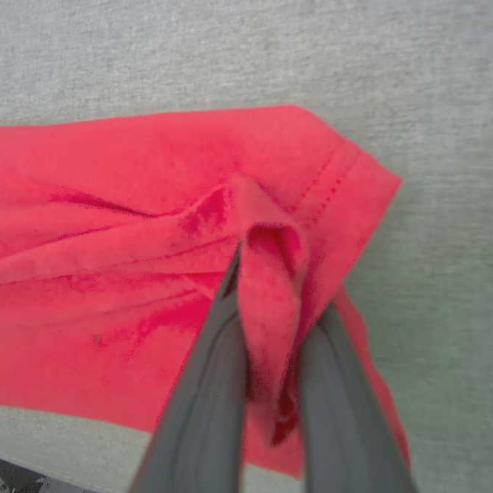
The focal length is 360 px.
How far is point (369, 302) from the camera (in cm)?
12.6
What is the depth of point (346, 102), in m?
0.13
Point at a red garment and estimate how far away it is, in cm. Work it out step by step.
Position in the image: (35, 242)
Edges: (95, 121), (103, 419)
Size in pixels = √((103 - 95)² + (419 - 121)²) = 298 px
Real size ≈ 12.8 cm
Distance from the camera = focal length × real size / size in pixels = 360 × 12.8 / 298 = 15.5 cm
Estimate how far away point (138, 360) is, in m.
0.14
